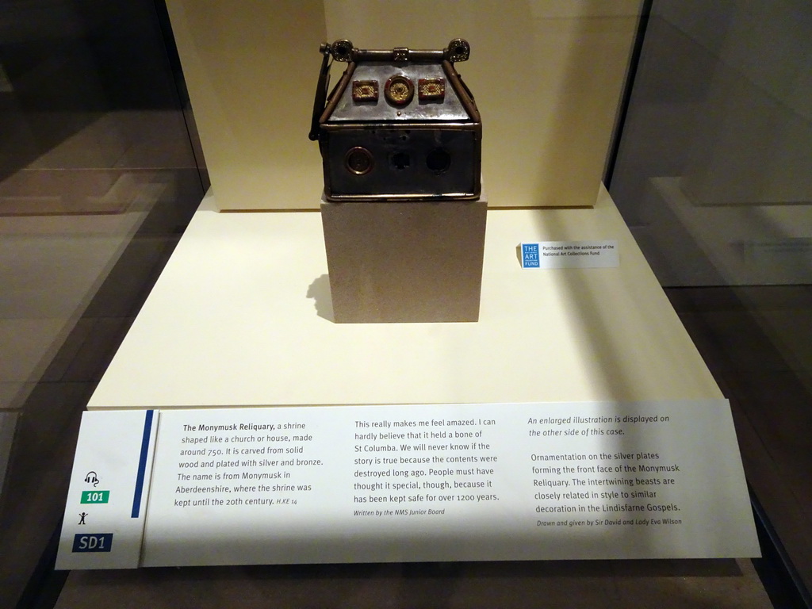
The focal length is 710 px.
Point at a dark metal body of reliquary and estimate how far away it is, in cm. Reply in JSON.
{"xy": [398, 126], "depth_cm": 45.0}
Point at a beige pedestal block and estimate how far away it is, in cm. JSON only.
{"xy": [404, 261], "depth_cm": 51.9}
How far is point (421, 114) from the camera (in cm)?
45.4
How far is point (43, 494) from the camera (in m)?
0.519
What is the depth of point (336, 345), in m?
0.539
